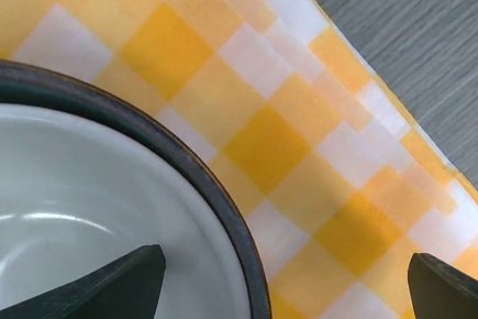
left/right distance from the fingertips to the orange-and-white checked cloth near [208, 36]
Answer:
2.8 cm left
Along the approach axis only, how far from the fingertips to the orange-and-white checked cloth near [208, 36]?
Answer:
approximately 6.8 cm
